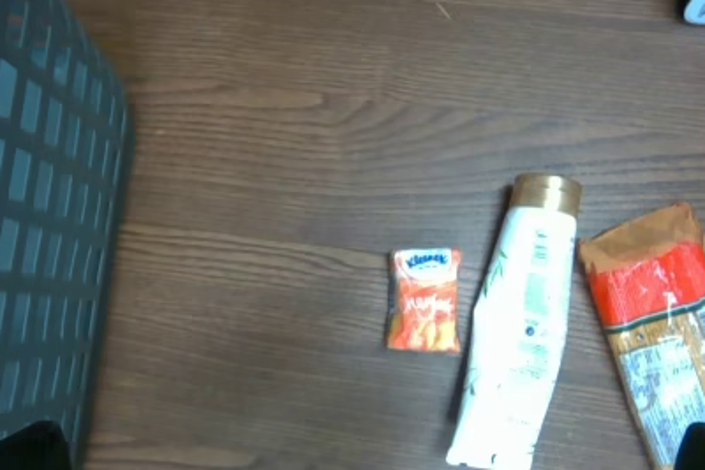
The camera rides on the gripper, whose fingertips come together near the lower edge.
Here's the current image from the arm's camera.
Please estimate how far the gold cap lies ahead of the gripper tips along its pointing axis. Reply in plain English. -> In the gripper's forward direction, the gap from the tips to the gold cap measures 32 cm.
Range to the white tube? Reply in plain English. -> The white tube sits 40 cm from the camera.
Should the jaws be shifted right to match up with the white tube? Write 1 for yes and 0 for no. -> 1
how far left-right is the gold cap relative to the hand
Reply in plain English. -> The TCP must translate sideways to align with the gold cap, by 13 cm to the right.
